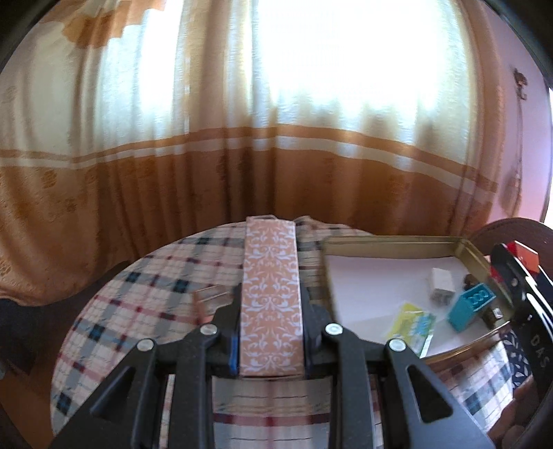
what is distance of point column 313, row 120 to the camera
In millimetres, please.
488 millimetres
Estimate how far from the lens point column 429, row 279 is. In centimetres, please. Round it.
25 centimetres
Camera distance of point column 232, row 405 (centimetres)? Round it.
14 centimetres
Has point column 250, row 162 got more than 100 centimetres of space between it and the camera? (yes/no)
no
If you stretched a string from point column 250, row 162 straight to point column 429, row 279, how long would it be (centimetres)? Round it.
54 centimetres
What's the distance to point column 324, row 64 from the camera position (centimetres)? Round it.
40 centimetres
